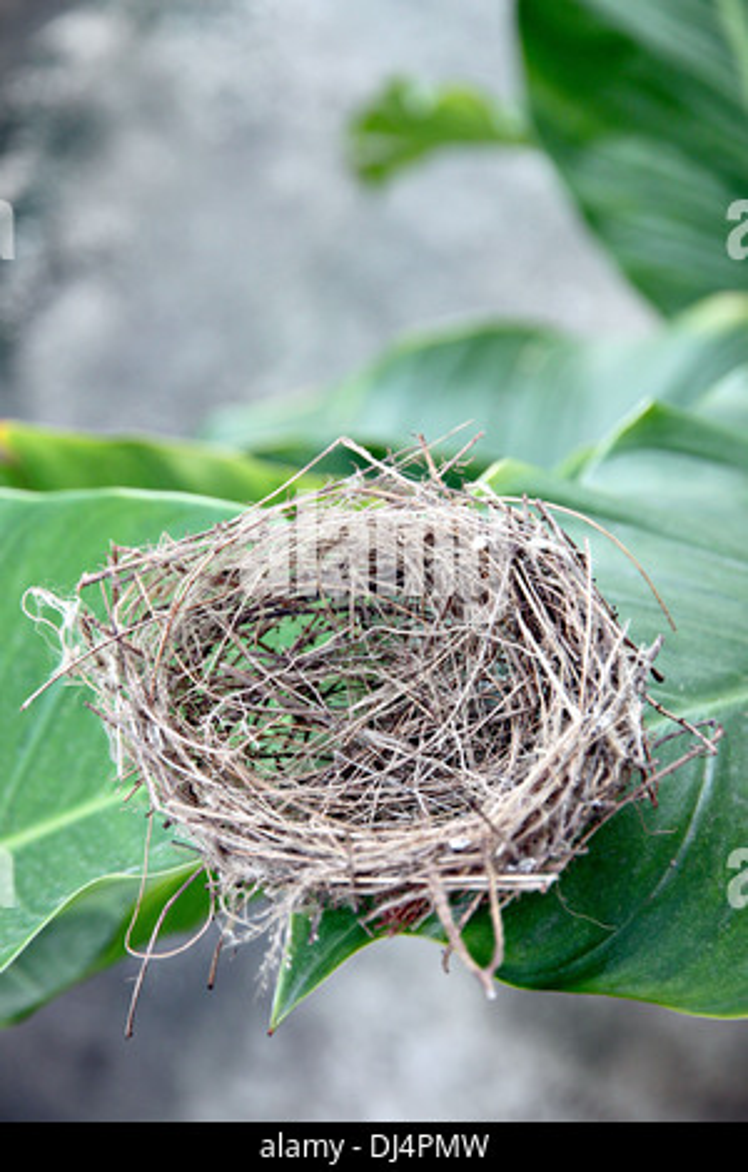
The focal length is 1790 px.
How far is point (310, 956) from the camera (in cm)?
31.4
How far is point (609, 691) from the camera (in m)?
0.309
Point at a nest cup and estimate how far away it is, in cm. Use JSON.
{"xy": [370, 699], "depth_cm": 33.0}
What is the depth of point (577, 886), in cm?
32.6
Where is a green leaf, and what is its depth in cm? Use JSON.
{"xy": [427, 125], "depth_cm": 66.4}
